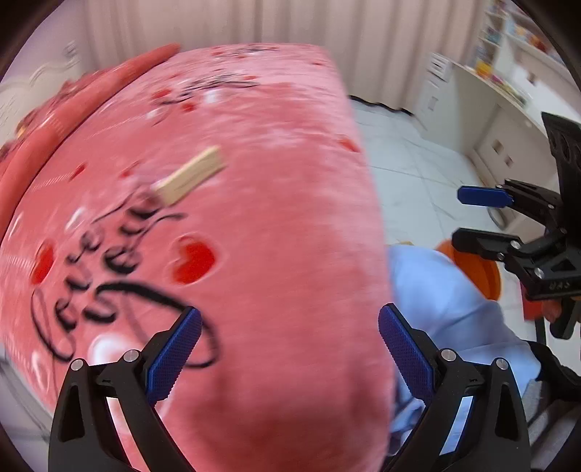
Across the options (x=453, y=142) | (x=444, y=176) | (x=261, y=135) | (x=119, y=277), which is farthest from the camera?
(x=453, y=142)

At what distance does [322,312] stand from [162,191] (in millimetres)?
219

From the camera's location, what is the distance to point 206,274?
0.655ft

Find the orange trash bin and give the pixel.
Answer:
(483, 269)

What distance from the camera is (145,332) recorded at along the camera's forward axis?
0.167 m

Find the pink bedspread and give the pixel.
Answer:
(272, 236)

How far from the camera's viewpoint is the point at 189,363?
156 mm

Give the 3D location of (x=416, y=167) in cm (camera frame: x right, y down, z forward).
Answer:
(78.7, -50.3, 113.9)

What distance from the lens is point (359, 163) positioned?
0.325 metres

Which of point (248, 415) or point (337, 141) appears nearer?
point (248, 415)

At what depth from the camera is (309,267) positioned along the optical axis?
0.686ft

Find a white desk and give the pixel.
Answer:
(490, 109)

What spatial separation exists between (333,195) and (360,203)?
0.042 metres

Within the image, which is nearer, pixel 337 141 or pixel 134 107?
pixel 337 141

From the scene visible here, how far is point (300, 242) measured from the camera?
222 millimetres

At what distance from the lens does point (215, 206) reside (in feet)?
0.786

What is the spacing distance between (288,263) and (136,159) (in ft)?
1.067

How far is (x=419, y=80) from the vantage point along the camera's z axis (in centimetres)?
118.3

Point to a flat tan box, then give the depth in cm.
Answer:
(189, 178), 24.3 cm

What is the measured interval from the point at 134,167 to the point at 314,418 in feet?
1.341

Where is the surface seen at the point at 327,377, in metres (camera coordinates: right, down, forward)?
(0.032, 0.105, 0.160)
